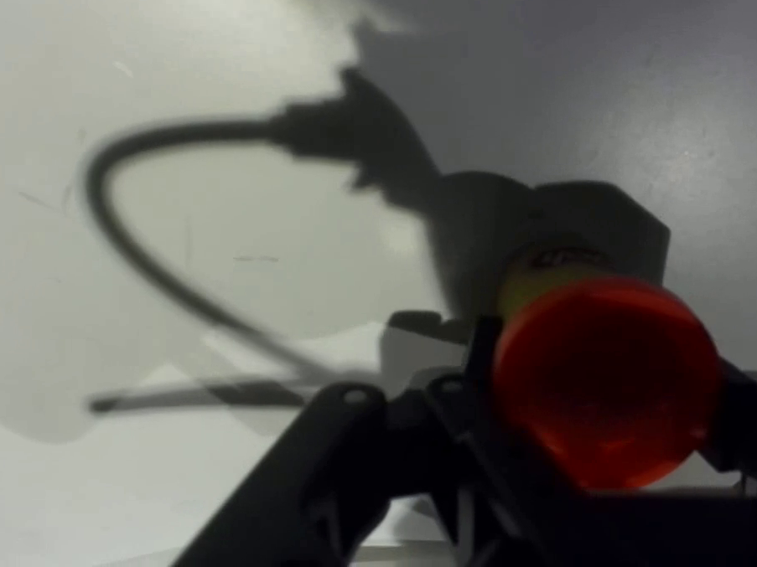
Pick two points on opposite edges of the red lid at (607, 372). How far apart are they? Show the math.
Physical size: about 4.9 cm
Opposite edges: (531, 303), (693, 450)
Apparent size = sqrt((693 - 531)^2 + (450 - 303)^2) = 219 px
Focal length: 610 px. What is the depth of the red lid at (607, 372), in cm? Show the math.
Depth = focal length * physical size / apparent size = 610 * 4.9 / 219 = 13.6 cm
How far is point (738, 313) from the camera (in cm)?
19.1
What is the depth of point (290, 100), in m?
0.159
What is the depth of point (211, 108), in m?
0.159
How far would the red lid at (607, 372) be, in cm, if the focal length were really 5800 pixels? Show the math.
Depth = focal length * physical size / apparent size = 5800 * 4.9 / 219 = 129.8 cm
